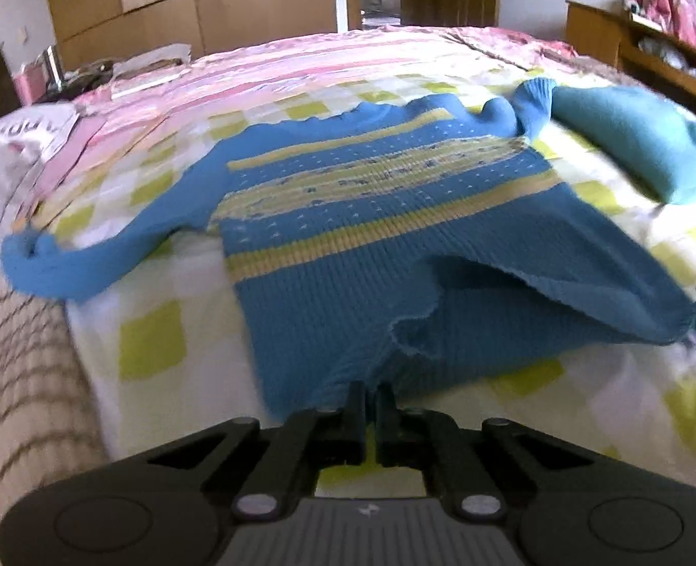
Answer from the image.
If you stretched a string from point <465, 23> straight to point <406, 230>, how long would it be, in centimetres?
298.7 centimetres

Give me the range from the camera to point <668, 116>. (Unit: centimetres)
36.8 centimetres

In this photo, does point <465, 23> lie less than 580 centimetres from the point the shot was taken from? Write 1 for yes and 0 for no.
1

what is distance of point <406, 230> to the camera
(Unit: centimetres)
30.1 centimetres

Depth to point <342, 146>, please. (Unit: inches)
16.0 inches

